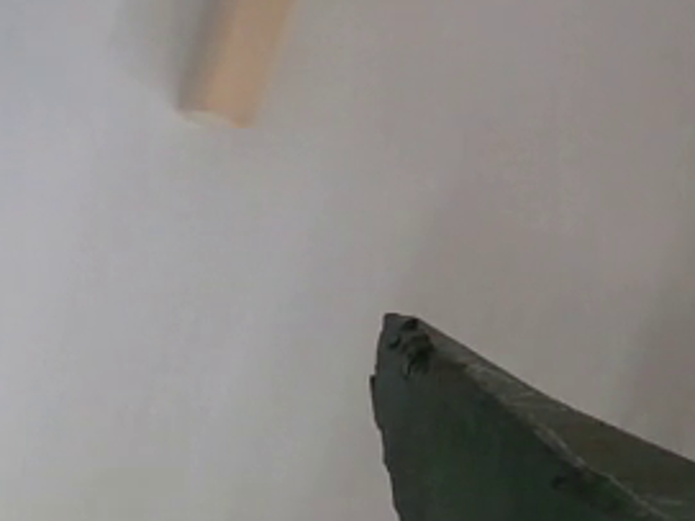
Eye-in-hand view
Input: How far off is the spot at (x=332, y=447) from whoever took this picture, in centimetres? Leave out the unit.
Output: 29
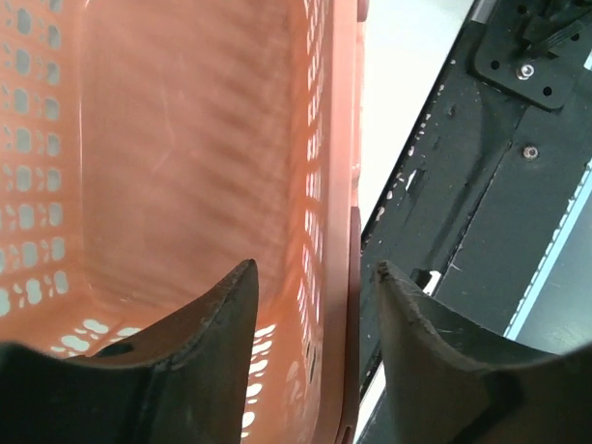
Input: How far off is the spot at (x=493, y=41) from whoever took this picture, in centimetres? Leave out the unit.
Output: 27
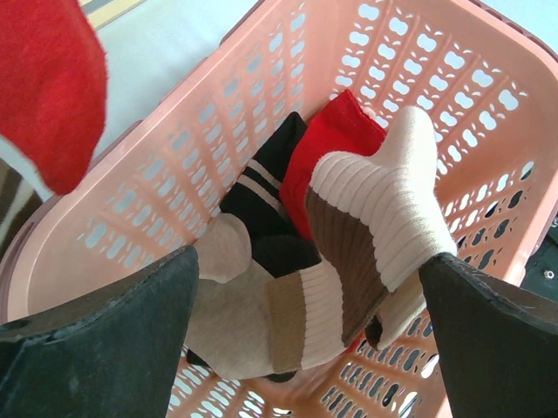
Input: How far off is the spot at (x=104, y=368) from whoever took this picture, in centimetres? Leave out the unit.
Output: 9
